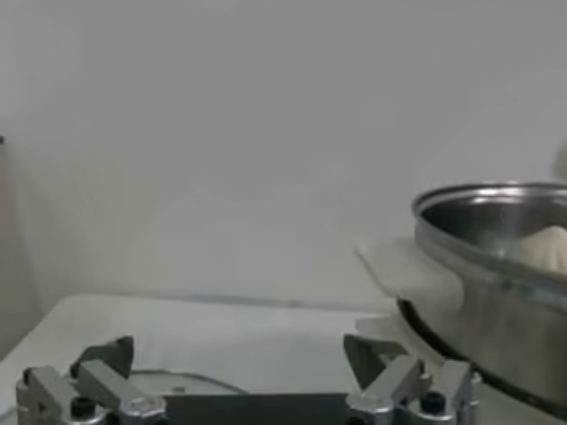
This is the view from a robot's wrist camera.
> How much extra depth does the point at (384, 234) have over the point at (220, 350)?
About 0.106 meters further away.
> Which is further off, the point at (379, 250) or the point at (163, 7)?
Looks like the point at (163, 7).
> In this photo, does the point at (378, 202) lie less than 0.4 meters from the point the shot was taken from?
No.
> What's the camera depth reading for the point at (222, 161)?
Around 0.686 meters.
